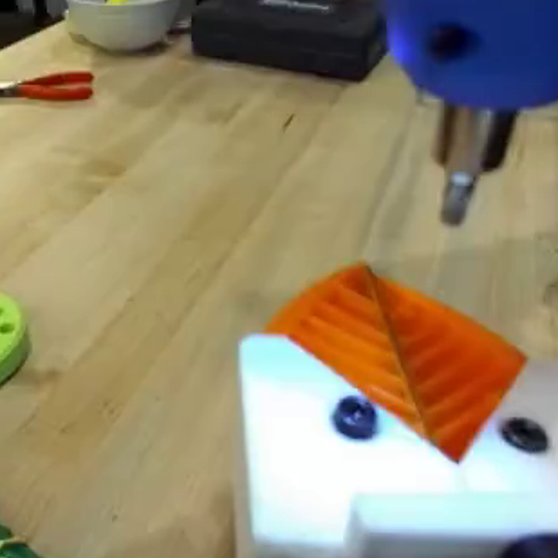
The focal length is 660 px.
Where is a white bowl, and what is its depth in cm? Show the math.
Position in the image: (127, 26)
Opposite edges: (67, 12), (176, 12)
Span in pixels = 176 - 67 = 109 px
Actual span ~ 13.8 cm
Distance from the camera = focal length * actual span / span in pixels = 660 * 13.8 / 109 = 83.6 cm
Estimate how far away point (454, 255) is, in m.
0.497
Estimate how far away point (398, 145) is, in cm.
64.9
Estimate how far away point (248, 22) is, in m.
0.799
